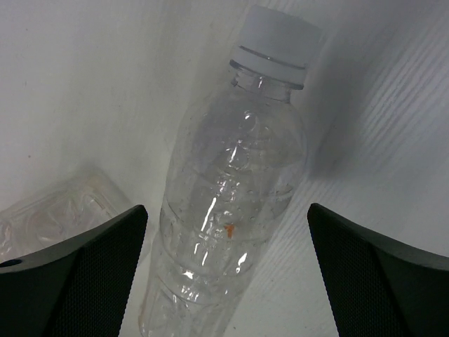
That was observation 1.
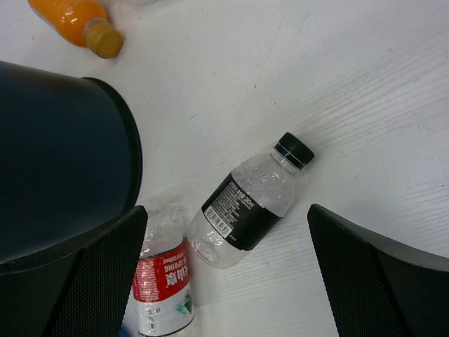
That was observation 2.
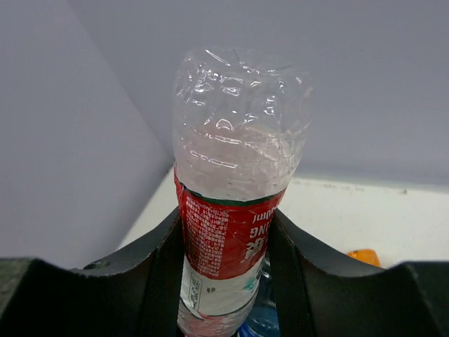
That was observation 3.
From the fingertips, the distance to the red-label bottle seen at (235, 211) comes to 0.037 m.
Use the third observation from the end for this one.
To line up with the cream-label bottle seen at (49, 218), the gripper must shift left.
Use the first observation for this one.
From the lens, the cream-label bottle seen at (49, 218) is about 0.238 m away.
